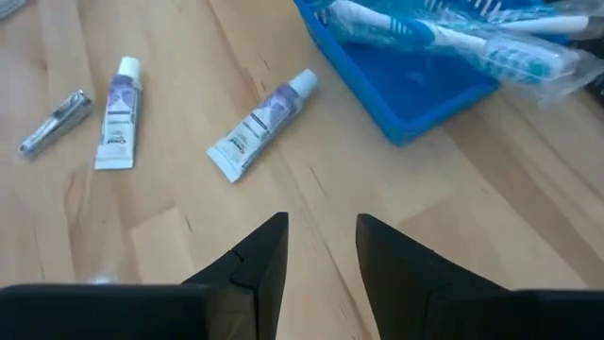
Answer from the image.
(1) Hooking the blue bin located at x=411, y=88 and towing it rightward across the picture would take it which way, toward the centre or away from the centre?
Solution: away from the centre
(2) With 12 o'clock as straight ahead, which is closer to the direction of the blue bin located at x=411, y=88 for a viewer in front of the camera looking back at it: 9 o'clock or 3 o'clock?
Solution: 9 o'clock
